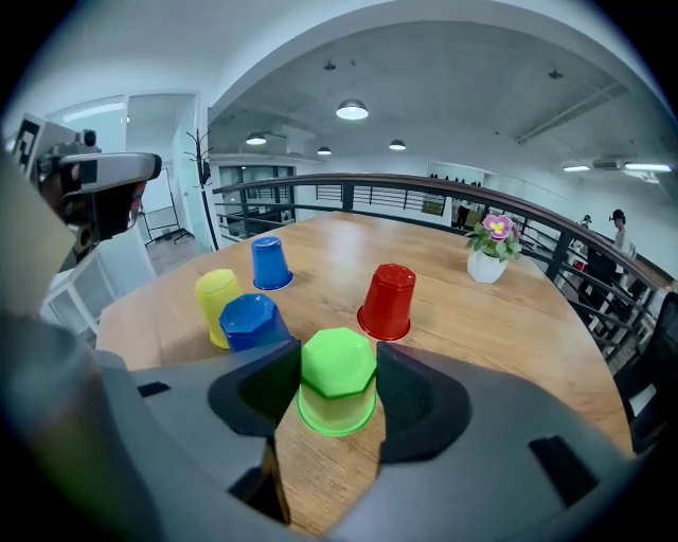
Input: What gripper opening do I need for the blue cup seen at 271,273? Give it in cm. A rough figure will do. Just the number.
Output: 5
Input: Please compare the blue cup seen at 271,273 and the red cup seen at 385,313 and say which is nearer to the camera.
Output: red cup
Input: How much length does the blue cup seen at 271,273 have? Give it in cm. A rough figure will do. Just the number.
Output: 9
